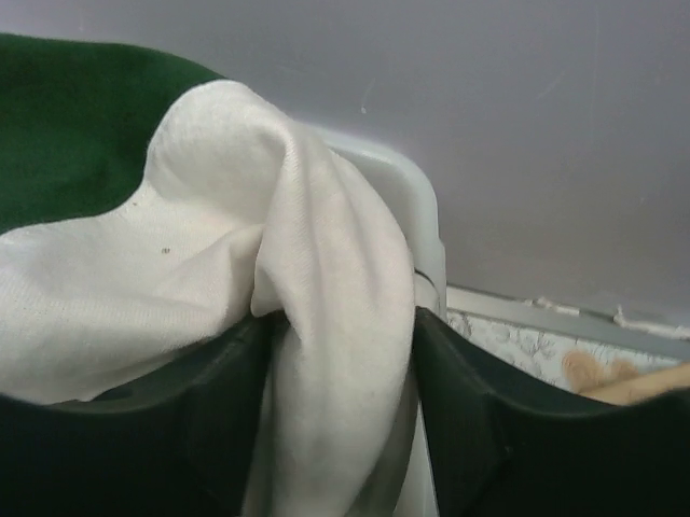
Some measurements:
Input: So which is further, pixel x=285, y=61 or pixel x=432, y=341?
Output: I think pixel x=285, y=61.
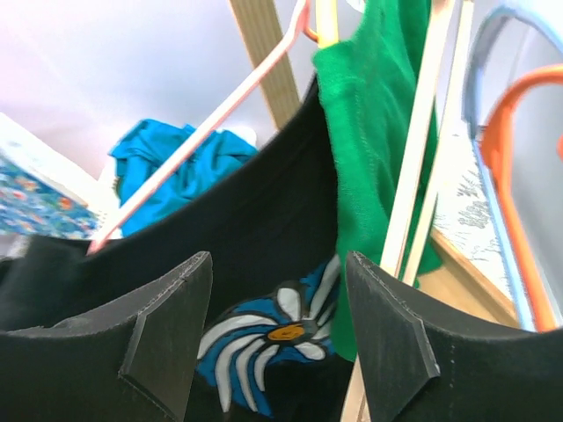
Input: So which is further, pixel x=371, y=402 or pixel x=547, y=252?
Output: I think pixel x=547, y=252.
